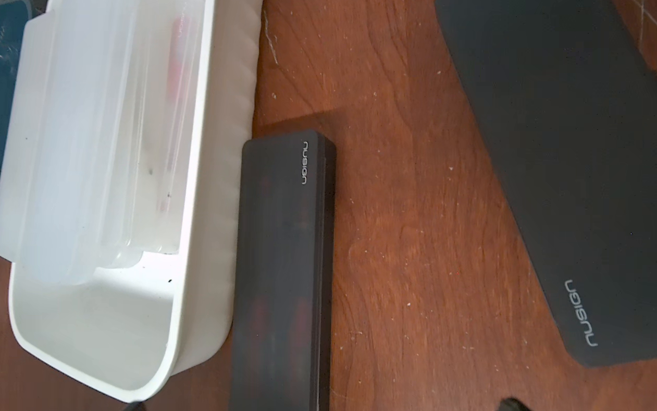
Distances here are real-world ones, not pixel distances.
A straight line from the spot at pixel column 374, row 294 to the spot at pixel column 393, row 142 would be 9.2cm long.
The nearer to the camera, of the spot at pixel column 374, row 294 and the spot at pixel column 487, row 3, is the spot at pixel column 487, row 3.
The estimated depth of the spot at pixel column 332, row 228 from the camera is 24.1cm.
